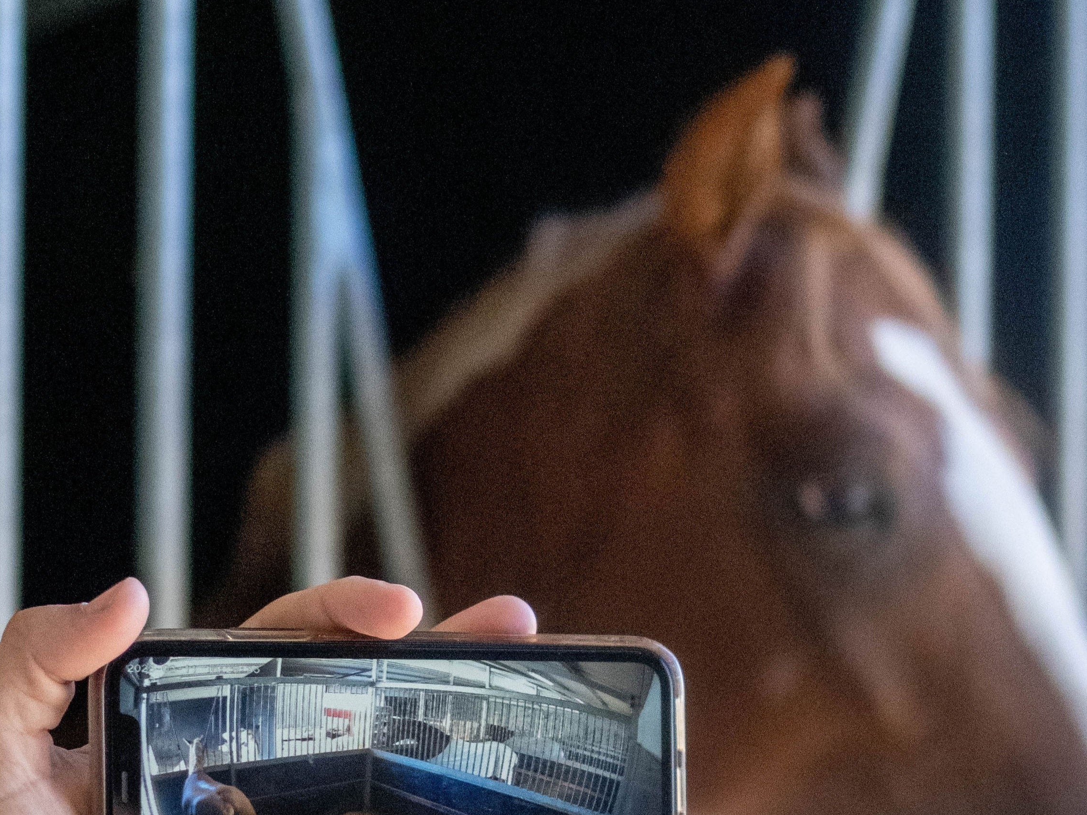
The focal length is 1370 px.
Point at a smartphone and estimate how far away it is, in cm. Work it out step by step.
Pixel: (384, 790)
Opposite edges: (94, 790), (680, 785)
Apparent size = √((680 − 94)² + (790 − 785)²) = 586 px
Real size ≈ 15.3 cm
Distance from the camera = focal length × real size ÷ apparent size = 1370 × 15.3 ÷ 586 = 35.8 cm
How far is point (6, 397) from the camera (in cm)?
51.6
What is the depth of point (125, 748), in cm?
34.7
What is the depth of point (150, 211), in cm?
53.1
